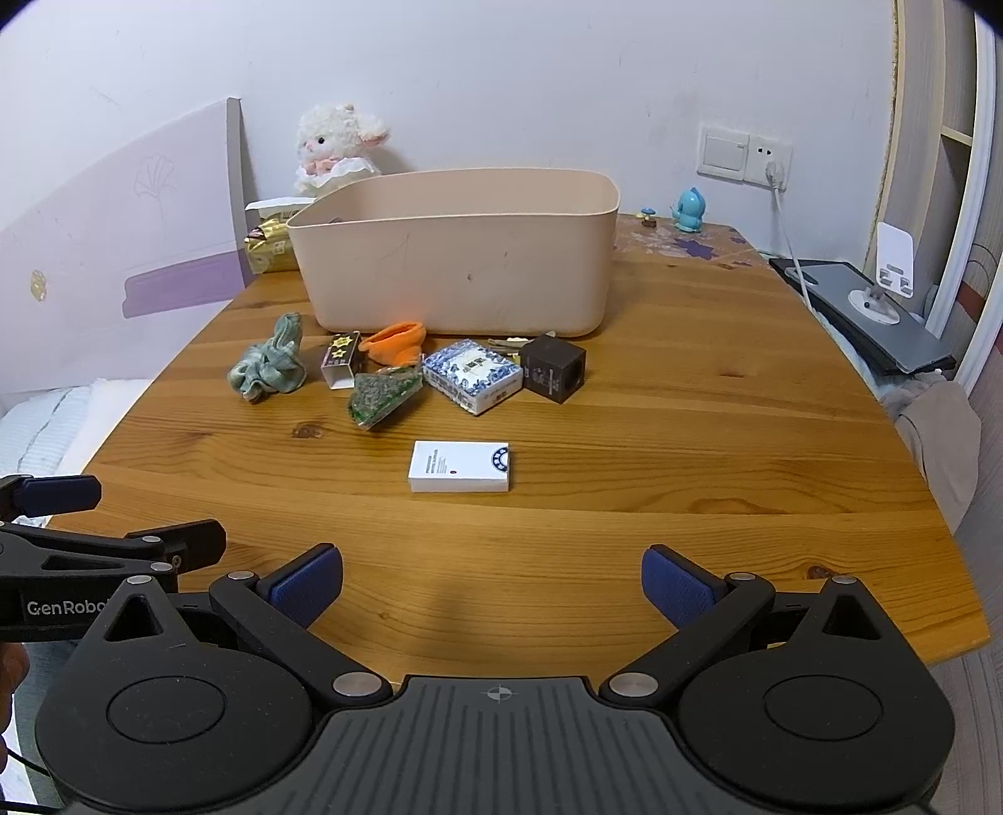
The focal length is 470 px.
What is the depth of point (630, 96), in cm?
56.0
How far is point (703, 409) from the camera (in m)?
0.326
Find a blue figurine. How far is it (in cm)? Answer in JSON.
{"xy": [691, 207], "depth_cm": 60.2}
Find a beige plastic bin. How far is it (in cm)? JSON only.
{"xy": [503, 252], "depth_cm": 33.3}
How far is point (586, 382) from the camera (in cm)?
35.3
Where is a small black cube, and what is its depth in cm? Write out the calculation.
Pixel: (551, 363)
Edges: (519, 352), (583, 381)
Size in the image = √((583 − 519)² + (381 − 352)²) = 70 px
Real size ≈ 5.1 cm
Depth = focal length × real size ÷ size in the image = 470 × 5.1 ÷ 70 = 34.2 cm
